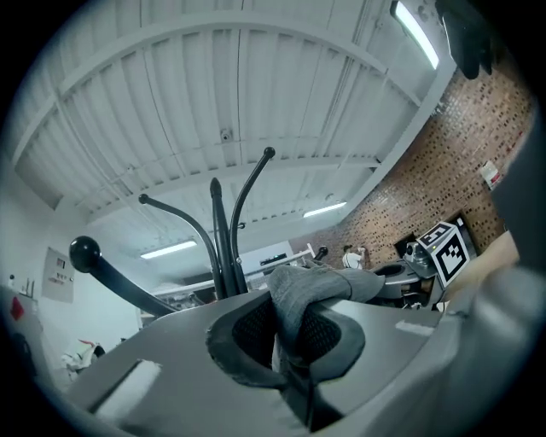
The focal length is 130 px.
Q: what depth is point <371, 259> at
(in meters) Reply in plain English.
A: That's 3.00 m.
Q: How far does point <342, 254> lie from the point of view of this shot in meters? Reply in plain English.
A: Somewhere near 4.13 m.
Q: is point <255, 160> closer than 0.8 m to the camera
A: no
Q: I'd like the distance from the camera to point <161, 261>. (in meters) Reply in plain English.
A: Estimated at 2.58 m.
Q: How much distance separates the camera from point <291, 229> in meters? Reply in plain English.
A: About 3.44 m.
Q: distance from point <161, 261> to point <255, 160> in meters? Reply in plain English.
A: 3.40 m
Q: What's the depth to point <316, 115> in meters? Reply in plain English.
A: The depth is 1.24 m.
